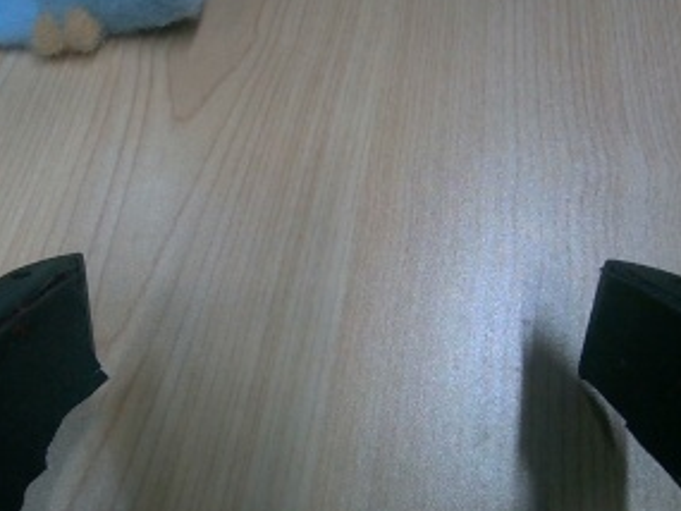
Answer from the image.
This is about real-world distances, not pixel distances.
The vector from the point at column 96, row 476 to the point at column 524, row 170 has a length of 112 millimeters.
The z-distance from the camera to the point at column 373, row 505 is 92 millimeters.
The distance between the lens and the point at column 330, row 340 is 105 millimeters.
Of the pair the point at column 96, row 476 and the point at column 314, row 218, the one farther out is the point at column 314, row 218.
When the point at column 163, row 318 and the point at column 68, row 330 are compared by camera distance, the farther is the point at column 163, row 318.
Measured from the camera, the point at column 524, row 170 is 125 millimeters away.
